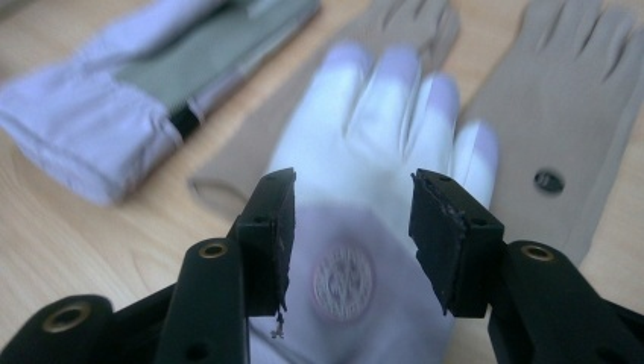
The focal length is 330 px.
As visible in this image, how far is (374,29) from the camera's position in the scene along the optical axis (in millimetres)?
235

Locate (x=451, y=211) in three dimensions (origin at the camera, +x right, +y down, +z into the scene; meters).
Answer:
(0.031, 0.007, 0.077)

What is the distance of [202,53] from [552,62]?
227mm

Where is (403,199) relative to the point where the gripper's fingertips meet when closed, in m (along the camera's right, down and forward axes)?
(0.027, 0.001, 0.031)

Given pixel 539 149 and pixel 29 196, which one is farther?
pixel 29 196

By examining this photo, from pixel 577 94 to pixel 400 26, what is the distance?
0.118 meters

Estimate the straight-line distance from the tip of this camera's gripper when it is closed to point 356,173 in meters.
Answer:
0.040

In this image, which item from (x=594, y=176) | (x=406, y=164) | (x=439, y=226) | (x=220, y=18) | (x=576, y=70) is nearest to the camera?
(x=439, y=226)

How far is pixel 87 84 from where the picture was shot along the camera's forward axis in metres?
0.203

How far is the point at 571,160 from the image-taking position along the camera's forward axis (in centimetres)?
18.1

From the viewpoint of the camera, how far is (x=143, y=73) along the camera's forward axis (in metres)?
0.209

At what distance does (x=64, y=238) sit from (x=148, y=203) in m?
0.050

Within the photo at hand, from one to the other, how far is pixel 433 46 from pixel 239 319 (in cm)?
23.0

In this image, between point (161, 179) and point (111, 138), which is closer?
point (111, 138)

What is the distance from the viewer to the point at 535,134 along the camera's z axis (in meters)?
0.187

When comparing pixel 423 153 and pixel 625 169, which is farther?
pixel 625 169

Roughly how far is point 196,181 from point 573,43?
259mm

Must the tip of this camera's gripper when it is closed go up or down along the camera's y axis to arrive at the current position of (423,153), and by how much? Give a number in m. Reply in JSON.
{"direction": "up", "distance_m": 0.020}

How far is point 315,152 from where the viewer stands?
156 mm

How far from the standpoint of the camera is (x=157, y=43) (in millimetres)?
214

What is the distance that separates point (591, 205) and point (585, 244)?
0.076 feet

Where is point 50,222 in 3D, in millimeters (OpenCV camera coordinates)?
(-162, 24, 197)

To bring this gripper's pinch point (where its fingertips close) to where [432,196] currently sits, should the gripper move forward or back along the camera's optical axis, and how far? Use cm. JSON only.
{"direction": "back", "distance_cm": 2.5}

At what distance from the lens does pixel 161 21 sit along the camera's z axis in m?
0.212

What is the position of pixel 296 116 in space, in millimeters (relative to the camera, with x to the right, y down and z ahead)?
(-13, -34, 173)

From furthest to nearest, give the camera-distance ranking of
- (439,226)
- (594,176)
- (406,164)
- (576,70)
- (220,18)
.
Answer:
(220,18) > (576,70) > (594,176) > (406,164) > (439,226)

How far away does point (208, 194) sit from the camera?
19.8 cm
